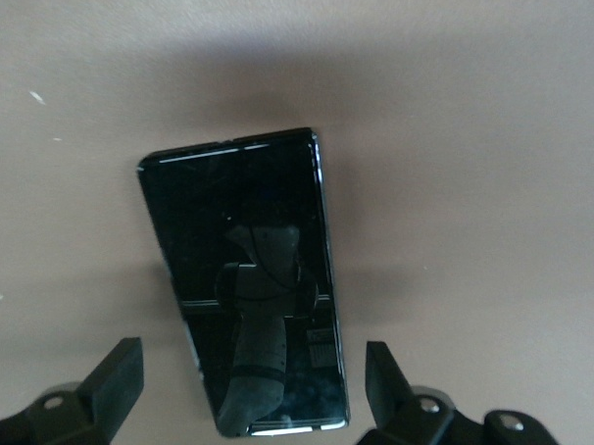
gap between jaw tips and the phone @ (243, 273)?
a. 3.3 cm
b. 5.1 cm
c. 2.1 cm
a
